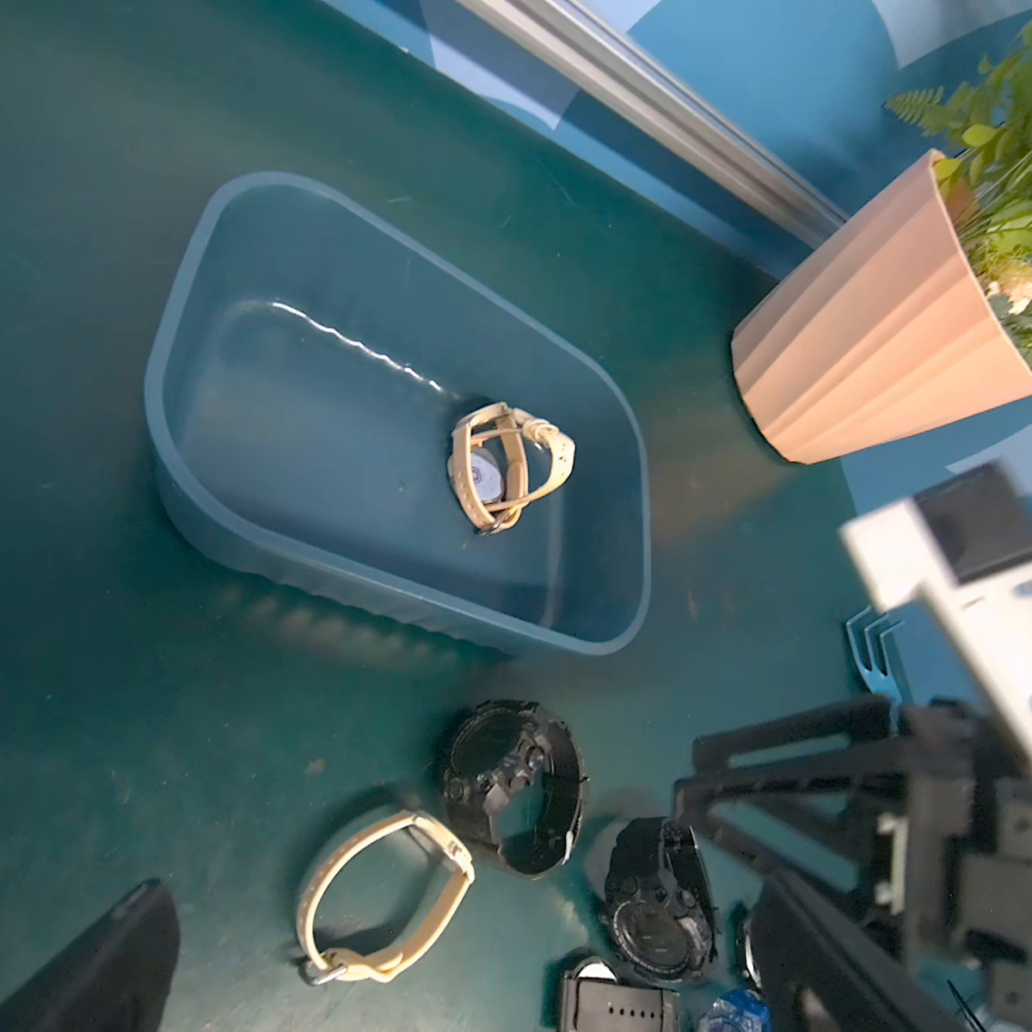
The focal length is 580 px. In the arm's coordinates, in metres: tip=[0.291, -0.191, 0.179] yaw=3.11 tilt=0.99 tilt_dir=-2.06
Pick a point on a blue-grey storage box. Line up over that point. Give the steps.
Blue-grey storage box: at (330, 341)
Spot straight below the gripper: (228, 829)
Offset right in the image ≈ 0.016 m
Offset up in the image ≈ 0.218 m
Image right, in the arm's axes = (cos(yaw), sin(yaw)) = (cos(3.11), sin(3.11)) = (-1.000, 0.032)
Image up, in the arm's axes = (-sin(yaw), cos(yaw)) = (-0.032, -1.000)
Move = offset right × image right + offset up × image up = 0.016 × (-1.000, 0.032) + 0.218 × (-0.032, -1.000) = (-0.023, -0.217) m
Target = tip + move = (0.291, -0.191) + (-0.023, -0.217) = (0.268, -0.408) m
Distance to move = √((-0.023)² + (-0.217)²) = 0.218 m
Lined up before the move (within 0.02 m)? 0.218 ≥ 0.02, so no
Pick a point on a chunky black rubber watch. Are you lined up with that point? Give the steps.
Chunky black rubber watch: at (507, 750)
Spot straight below the gripper: (228, 829)
Offset right in the image ≈ 0.102 m
Offset up in the image ≈ 0.029 m
Image right, in the arm's axes = (cos(yaw), sin(yaw)) = (cos(3.11), sin(3.11)) = (-1.000, 0.032)
Image up, in the arm's axes = (-sin(yaw), cos(yaw)) = (-0.032, -1.000)
Move = offset right × image right + offset up × image up = 0.102 × (-1.000, 0.032) + 0.029 × (-0.032, -1.000) = (-0.103, -0.026) m
Target = tip + move = (0.291, -0.191) + (-0.103, -0.026) = (0.188, -0.217) m
Distance to move = √((-0.103)² + (-0.026)²) = 0.106 m
Lined up (within 0.02 m)? 0.106 ≥ 0.02, so no
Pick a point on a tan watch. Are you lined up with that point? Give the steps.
Tan watch: at (335, 965)
Spot straight below the gripper: (228, 829)
Offset right in the image ≈ 0.043 m
Offset up in the image ≈ -0.045 m
Image right, in the arm's axes = (cos(yaw), sin(yaw)) = (cos(3.11), sin(3.11)) = (-1.000, 0.032)
Image up, in the arm's axes = (-sin(yaw), cos(yaw)) = (-0.032, -1.000)
Move = offset right × image right + offset up × image up = 0.043 × (-1.000, 0.032) + (-0.045) × (-0.032, -1.000) = (-0.042, 0.046) m
Target = tip + move = (0.291, -0.191) + (-0.042, 0.046) = (0.249, -0.145) m
Distance to move = √((-0.042)² + 0.046²) = 0.062 m
Lined up (within 0.02 m)? 0.062 ≥ 0.02, so no
